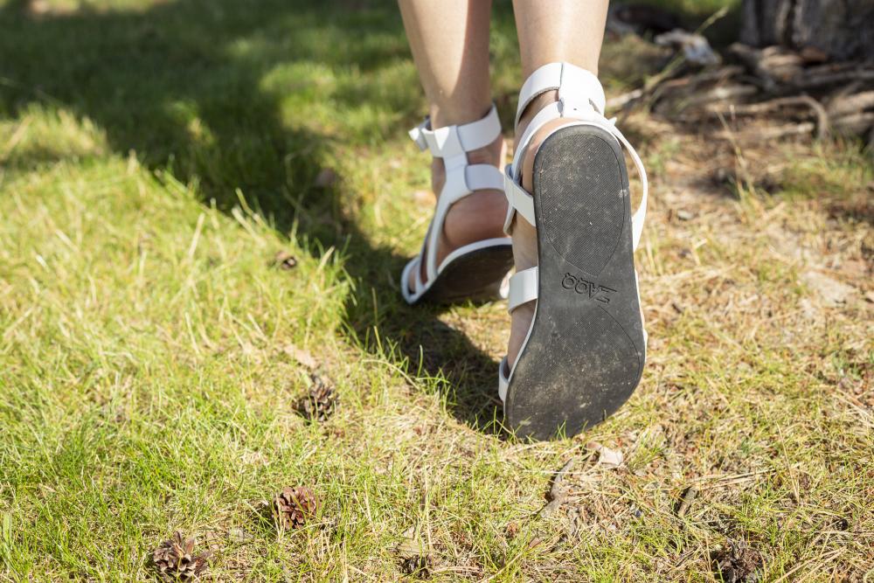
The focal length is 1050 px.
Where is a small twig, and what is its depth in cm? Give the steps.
Location: (557, 491)
Endpoints: (546, 516), (572, 457)
Span in pixels = sqrt((572 - 546)**2 + (516 - 457)**2) = 64 px
Physical span ~ 4.6 cm
Depth = focal length * physical span / span in pixels = 1050 * 4.6 / 64 = 75.5 cm
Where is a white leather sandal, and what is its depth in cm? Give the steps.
Location: (574, 265)
Endpoints: (569, 435), (577, 68)
Span in pixels = sqrt((577 - 569)**2 + (435 - 68)**2) = 367 px
Physical span ~ 25.6 cm
Depth = focal length * physical span / span in pixels = 1050 * 25.6 / 367 = 73.2 cm
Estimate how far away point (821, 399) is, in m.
0.81
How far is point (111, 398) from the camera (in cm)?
83.8
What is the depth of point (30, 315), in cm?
93.4
